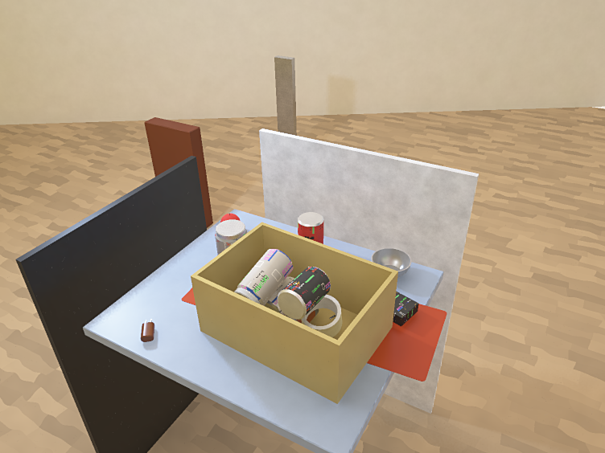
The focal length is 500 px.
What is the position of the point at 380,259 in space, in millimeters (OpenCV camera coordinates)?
(216, 91, 1391)

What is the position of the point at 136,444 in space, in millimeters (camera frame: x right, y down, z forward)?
(-593, 779, 1780)

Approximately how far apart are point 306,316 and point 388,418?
3.329 ft

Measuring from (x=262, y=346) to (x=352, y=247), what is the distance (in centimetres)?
50.1

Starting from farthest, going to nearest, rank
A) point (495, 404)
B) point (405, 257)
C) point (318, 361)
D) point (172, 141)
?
1. point (172, 141)
2. point (495, 404)
3. point (405, 257)
4. point (318, 361)

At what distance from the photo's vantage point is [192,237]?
1752 mm

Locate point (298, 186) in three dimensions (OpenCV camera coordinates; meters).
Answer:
(-0.015, -0.138, 1.735)

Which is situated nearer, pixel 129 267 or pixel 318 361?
pixel 318 361

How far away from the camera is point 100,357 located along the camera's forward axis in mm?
1505

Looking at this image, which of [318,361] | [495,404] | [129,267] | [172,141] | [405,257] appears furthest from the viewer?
[172,141]

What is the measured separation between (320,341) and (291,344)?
84 mm

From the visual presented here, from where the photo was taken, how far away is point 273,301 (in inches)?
46.06

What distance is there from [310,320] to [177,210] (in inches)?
26.97

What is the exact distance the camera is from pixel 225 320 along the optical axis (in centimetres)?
111.1

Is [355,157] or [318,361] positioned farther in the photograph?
[355,157]

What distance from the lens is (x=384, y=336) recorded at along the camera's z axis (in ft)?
3.823

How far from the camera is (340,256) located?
1.169m

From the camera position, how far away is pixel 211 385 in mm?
1066

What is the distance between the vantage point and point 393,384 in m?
1.996

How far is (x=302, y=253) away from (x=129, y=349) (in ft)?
1.522

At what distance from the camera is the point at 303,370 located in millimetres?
1031

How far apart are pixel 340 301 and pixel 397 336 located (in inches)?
6.33
